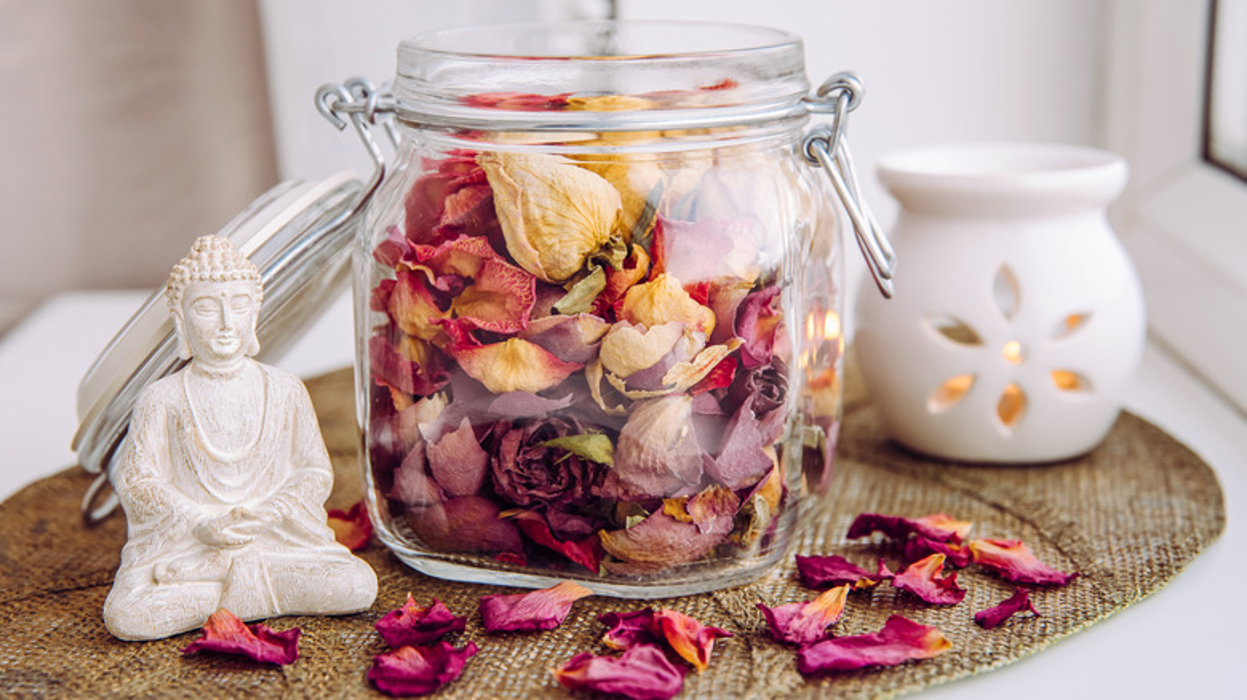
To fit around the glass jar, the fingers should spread 0.113 meters.
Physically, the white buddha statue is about 0.086 meters in length.
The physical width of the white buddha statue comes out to 0.050 meters.
